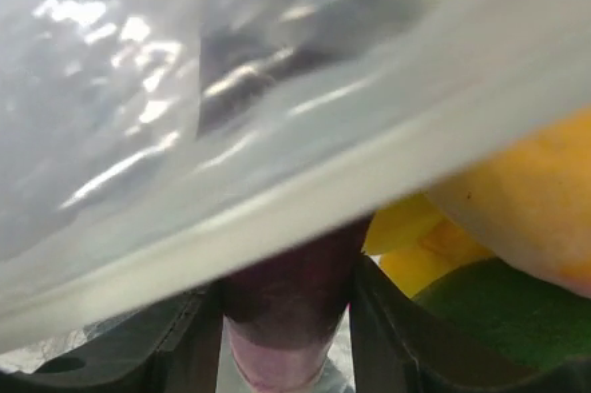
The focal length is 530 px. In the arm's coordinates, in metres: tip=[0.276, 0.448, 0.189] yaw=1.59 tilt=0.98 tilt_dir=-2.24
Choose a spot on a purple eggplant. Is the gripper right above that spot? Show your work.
Purple eggplant: at (285, 304)
Spot straight below the gripper: (560, 165)
Gap right in the image ≈ 0.020 m, after correcting for the viewing angle (in raw pixels, the point is left of the landing spot)
Gap up in the image ≈ 0.003 m
Image right, in the arm's axes = (cos(yaw), sin(yaw)) = (cos(1.59), sin(1.59)) = (-0.019, 1.000)
Image up, in the arm's axes = (-sin(yaw), cos(yaw)) = (-1.000, -0.019)
Move = gap right · image right + gap up · image up = 0.020 · (-0.019, 1.000) + 0.003 · (-1.000, -0.019) = (-0.003, 0.020) m
Goal = tip + move = (0.276, 0.448) + (-0.003, 0.020) = (0.273, 0.468) m
Length of the move = √((-0.003)² + 0.020²) = 0.02022 m
Lined up (within 0.02 m)? 0.02022 ≥ 0.02, so no
